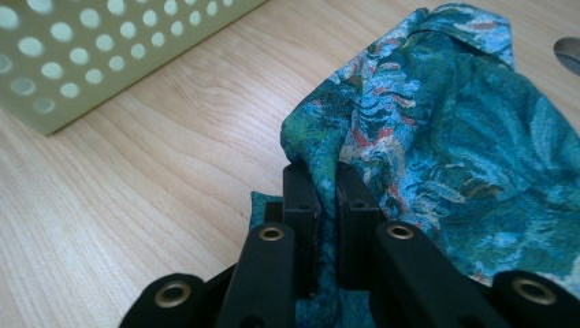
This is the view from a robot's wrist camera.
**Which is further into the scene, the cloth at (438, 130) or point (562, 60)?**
point (562, 60)

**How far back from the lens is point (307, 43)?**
about 22.8 centimetres

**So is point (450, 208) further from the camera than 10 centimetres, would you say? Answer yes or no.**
yes

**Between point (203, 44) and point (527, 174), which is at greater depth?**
point (203, 44)

